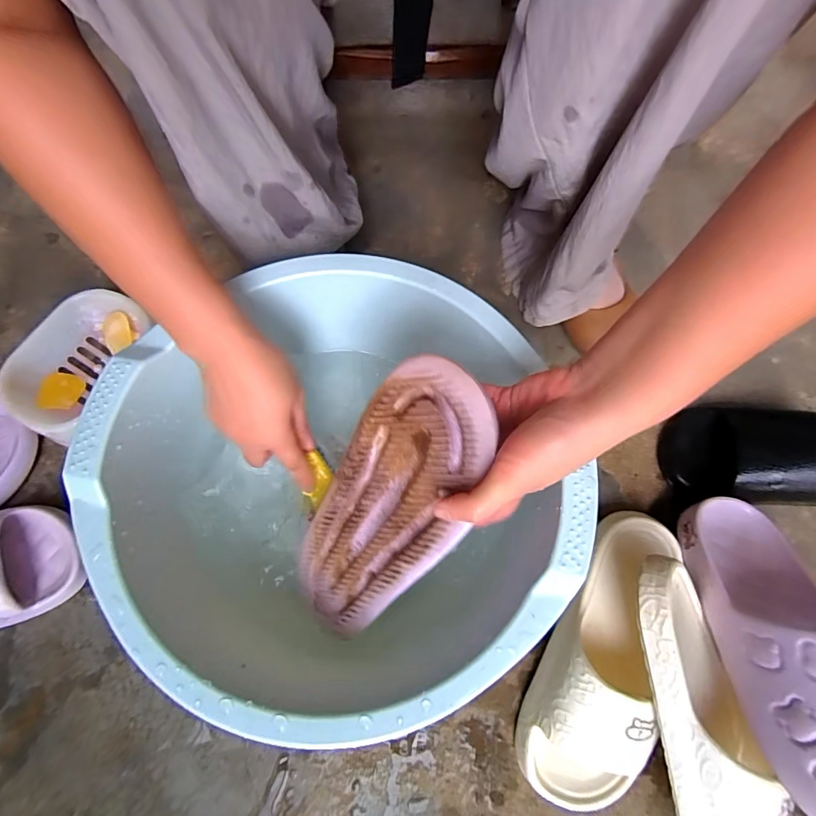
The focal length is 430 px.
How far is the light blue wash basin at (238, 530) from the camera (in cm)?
37.1
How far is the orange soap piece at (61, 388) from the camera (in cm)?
45.4
